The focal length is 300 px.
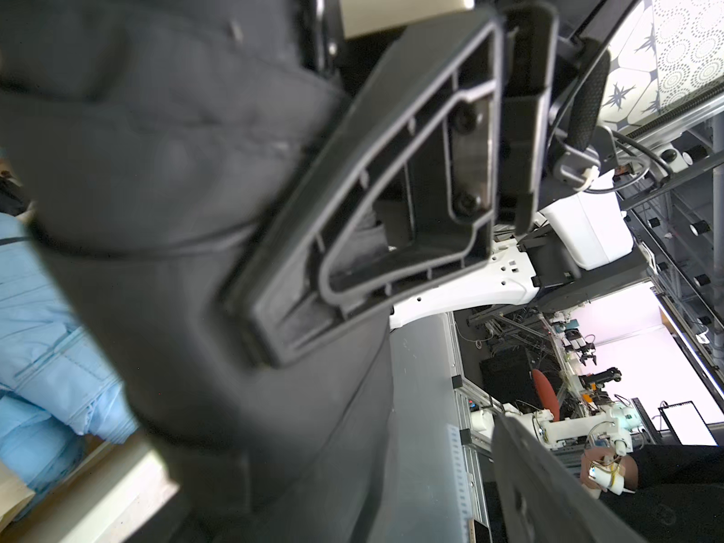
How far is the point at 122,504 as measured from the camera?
0.509ft

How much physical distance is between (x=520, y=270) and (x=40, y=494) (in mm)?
429

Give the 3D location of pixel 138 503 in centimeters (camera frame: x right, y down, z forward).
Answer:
(-11.0, 10.8, 16.1)

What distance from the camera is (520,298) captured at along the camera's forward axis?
0.37m

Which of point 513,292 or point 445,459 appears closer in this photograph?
point 513,292

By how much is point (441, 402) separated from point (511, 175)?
28.42 inches

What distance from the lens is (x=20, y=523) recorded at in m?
0.16

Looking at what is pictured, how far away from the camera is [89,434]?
0.623ft

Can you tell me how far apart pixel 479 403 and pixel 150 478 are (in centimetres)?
86.6

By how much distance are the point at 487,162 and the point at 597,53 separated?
136 millimetres

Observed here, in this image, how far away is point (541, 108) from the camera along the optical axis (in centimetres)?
7.8

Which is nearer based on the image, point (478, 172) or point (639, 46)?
point (478, 172)

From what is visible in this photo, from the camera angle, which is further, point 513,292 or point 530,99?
point 513,292

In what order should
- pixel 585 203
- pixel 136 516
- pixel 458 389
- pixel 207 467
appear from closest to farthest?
1. pixel 207 467
2. pixel 136 516
3. pixel 585 203
4. pixel 458 389

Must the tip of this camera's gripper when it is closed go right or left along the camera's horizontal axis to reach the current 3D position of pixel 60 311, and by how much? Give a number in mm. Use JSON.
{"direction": "left", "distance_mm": 167}

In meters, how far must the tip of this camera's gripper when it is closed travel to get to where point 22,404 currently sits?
0.20

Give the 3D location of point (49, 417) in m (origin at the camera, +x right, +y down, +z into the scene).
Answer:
(-0.167, 0.073, 0.176)

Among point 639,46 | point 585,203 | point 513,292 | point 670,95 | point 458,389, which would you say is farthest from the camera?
point 458,389

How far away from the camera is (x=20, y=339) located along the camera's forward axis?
164mm

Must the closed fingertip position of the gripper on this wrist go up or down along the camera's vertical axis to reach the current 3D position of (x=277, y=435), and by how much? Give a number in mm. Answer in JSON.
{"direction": "up", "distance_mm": 19}

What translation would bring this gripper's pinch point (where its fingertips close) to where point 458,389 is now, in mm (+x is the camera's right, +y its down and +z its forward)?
(254, 248, 714)

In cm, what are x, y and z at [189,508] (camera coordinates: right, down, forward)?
(-3.5, 4.5, 6.5)

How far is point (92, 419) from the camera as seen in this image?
0.18 m

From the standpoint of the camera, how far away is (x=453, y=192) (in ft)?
0.27

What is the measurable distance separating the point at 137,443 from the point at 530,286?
15.24 inches

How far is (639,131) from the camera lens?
585 millimetres
